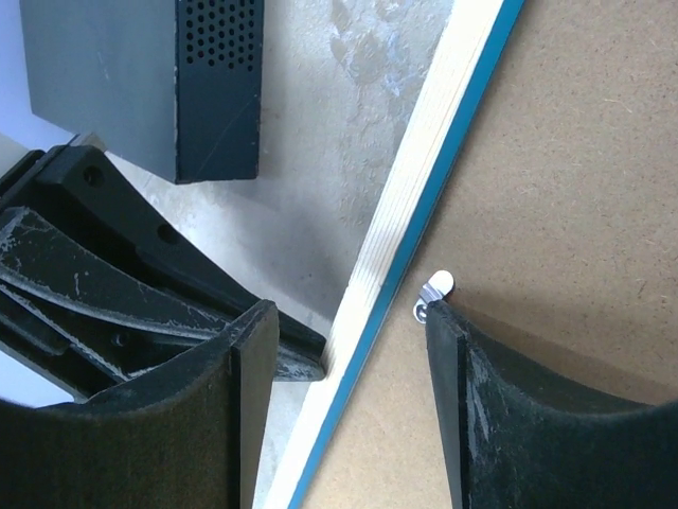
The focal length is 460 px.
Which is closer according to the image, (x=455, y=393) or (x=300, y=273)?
(x=455, y=393)

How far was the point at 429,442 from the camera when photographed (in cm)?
17.3

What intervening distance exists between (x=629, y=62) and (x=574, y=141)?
0.021 meters

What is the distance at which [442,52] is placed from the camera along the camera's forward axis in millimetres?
132

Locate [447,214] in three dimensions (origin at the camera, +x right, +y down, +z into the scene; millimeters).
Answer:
(36, -13, 153)

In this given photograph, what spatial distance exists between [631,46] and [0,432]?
0.438 feet

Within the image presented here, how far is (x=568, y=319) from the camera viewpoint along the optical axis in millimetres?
125

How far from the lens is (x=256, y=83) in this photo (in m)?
0.229

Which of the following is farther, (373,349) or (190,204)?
(190,204)

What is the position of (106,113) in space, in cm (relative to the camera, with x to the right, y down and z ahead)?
(-14.7, -8.8, 29.6)

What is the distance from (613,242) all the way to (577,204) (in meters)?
0.013

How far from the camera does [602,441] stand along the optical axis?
0.149 ft

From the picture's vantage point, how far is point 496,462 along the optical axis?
7.5cm

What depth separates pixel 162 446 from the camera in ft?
0.201

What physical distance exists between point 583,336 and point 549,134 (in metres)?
0.056

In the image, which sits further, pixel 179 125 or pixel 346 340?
pixel 179 125

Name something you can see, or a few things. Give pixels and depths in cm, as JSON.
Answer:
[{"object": "small metal turn clip", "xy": [436, 284], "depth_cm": 15.8}]

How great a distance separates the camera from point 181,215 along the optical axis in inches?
13.32
